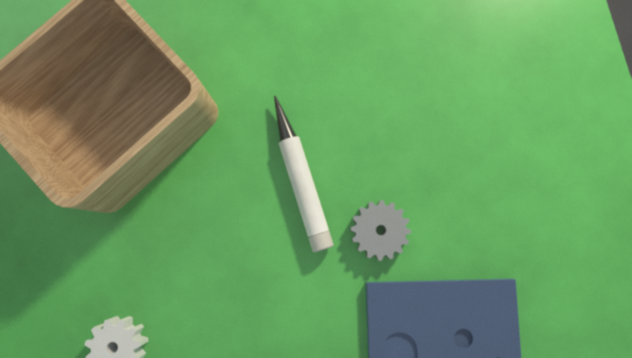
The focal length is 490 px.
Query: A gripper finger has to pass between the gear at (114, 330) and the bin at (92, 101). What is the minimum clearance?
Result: around 8.8 cm
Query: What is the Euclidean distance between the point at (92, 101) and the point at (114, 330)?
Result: around 19.9 cm
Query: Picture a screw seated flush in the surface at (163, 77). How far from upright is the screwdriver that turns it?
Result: around 0 degrees
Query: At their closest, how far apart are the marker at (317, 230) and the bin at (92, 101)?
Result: around 5.1 cm
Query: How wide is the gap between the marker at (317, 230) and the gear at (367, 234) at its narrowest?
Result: around 1.6 cm
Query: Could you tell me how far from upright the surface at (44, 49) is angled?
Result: around 0 degrees
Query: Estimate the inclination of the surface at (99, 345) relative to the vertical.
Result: around 90 degrees
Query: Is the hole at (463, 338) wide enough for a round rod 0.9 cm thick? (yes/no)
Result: yes
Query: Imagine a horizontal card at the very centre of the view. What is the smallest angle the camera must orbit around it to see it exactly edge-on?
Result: around 83 degrees
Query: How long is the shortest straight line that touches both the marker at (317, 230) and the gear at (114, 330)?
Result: around 15.6 cm
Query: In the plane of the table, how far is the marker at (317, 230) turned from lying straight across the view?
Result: around 72 degrees
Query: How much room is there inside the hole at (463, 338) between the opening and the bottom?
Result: around 0.4 cm
